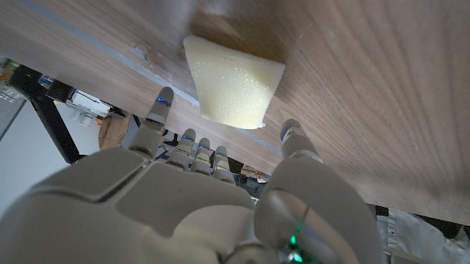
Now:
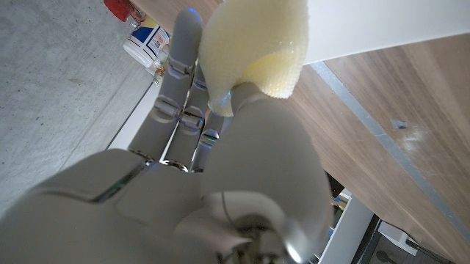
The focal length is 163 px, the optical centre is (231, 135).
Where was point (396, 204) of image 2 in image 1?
[263, 160]
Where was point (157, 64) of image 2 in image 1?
out of view
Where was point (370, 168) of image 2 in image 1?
[213, 129]
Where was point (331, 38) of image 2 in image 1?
out of view
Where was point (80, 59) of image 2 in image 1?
out of view
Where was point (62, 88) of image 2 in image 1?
out of view
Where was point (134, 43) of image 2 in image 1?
out of view
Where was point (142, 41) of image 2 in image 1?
out of view
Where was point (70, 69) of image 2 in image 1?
out of view
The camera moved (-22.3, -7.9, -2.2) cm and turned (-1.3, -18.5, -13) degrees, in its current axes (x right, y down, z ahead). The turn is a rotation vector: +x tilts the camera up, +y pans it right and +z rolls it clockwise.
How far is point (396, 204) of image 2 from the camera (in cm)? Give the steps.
Match in image 1: (263, 160)
Lens distortion: small, but non-square pixels can throw off triangulation
Depth: about 43.4 cm
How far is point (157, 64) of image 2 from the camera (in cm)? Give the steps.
Match in image 1: out of view, so can't triangulate
Depth: about 96.6 cm
